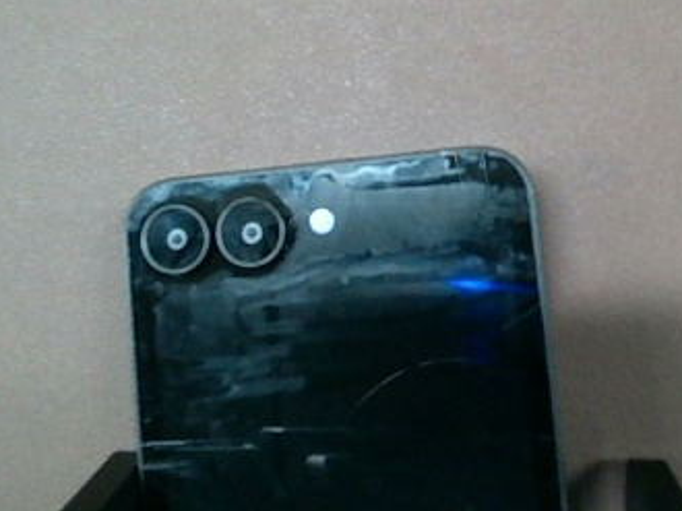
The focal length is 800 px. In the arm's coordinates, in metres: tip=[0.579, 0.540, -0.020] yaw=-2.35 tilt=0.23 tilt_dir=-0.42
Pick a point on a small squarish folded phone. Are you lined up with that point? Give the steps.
Small squarish folded phone: at (344, 412)
Where the gripper would land: (396, 476)
Offset right in the image ≈ -0.004 m
Offset up in the image ≈ 0.018 m
Image right, in the arm's axes = (cos(yaw), sin(yaw)) = (cos(-2.35), sin(-2.35)) = (-0.703, -0.711)
Image up, in the arm's axes = (-sin(yaw), cos(yaw)) = (0.711, -0.703)
Move = offset right × image right + offset up × image up = -0.004 × (-0.703, -0.711) + 0.018 × (0.711, -0.703) = (0.016, -0.010) m
Target = tip + move = (0.579, 0.540) + (0.016, -0.010) = (0.595, 0.530) m
Length of the move = √(0.016² + (-0.010)²) = 0.019 m
Lined up (within 0.02 m)? 0.019 < 0.02, so yes
